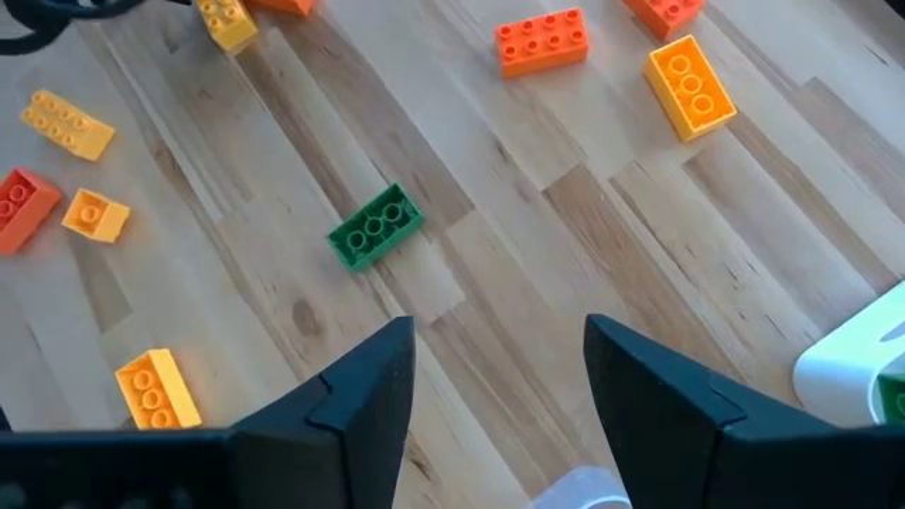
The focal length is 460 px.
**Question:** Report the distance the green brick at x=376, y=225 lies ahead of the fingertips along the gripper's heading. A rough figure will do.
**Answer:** About 22 cm.

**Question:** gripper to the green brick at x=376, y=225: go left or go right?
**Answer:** Looks like left.

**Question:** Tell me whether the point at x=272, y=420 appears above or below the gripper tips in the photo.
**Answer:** The point at x=272, y=420 appears below the gripper tips in the photo.

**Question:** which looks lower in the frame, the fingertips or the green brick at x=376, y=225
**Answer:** In the frame, the fingertips appear lower than the green brick at x=376, y=225.

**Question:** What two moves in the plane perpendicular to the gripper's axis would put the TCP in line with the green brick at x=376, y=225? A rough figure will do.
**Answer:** It's 7 cm to the left and 4 cm down in the gripper's frame.

